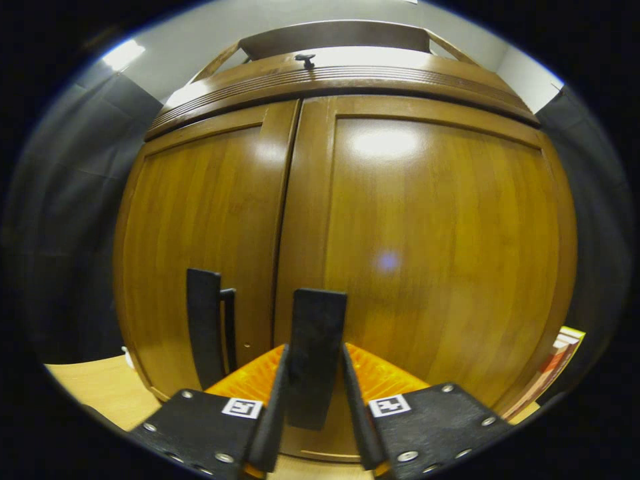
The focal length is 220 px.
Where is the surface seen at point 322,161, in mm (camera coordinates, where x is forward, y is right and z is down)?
(158, 2, -70)

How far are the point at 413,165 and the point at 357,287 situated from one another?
0.11m

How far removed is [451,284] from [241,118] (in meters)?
0.27

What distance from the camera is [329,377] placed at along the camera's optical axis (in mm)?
108

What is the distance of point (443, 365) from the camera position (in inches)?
4.74

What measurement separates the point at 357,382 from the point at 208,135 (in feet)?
0.94

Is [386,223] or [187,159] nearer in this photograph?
[386,223]

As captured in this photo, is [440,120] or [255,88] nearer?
[440,120]

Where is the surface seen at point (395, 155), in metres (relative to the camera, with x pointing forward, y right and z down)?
(0.145, 0.059, -0.074)

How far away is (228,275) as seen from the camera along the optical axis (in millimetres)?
163

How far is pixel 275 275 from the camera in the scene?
0.15 meters

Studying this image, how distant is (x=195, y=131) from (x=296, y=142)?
0.16 meters

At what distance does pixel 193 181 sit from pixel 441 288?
10.05 inches

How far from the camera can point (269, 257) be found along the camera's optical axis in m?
0.15

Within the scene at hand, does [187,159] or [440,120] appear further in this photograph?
[187,159]

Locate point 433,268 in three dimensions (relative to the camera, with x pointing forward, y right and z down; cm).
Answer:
(13.1, 7.8, 2.2)

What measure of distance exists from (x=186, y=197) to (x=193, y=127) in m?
0.12

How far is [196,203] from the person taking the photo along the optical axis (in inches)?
7.38

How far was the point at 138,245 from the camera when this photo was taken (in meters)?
0.21

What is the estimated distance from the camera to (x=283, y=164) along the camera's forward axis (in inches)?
6.52

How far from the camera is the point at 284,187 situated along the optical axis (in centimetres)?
16.3
